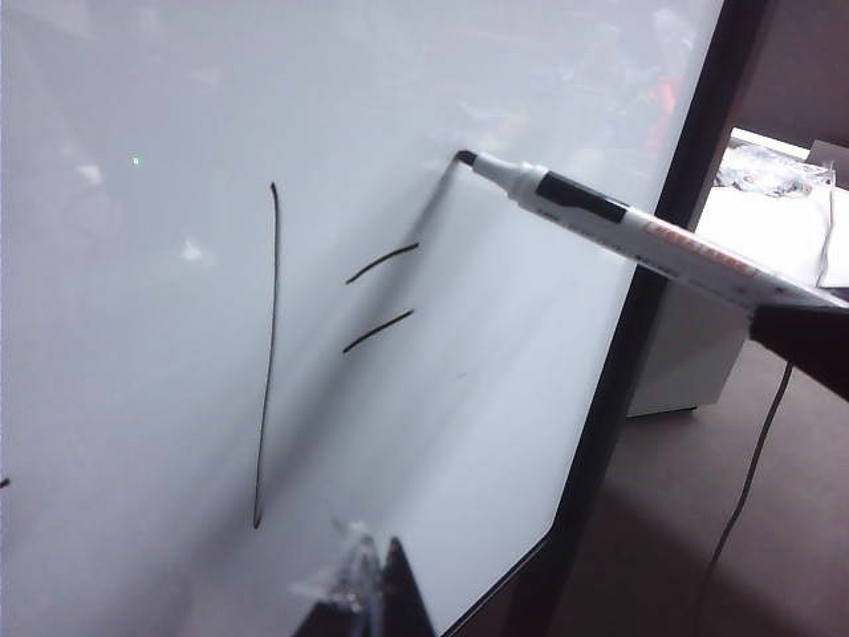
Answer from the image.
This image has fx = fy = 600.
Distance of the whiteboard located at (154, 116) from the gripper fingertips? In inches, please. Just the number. 4.0
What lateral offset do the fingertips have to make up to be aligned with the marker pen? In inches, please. 3.0 right
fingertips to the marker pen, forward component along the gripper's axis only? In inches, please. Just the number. 4.3
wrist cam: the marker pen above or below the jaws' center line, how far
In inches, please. 0.4 up
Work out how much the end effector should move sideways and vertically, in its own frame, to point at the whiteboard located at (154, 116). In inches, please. 2.0 left / 2.2 up
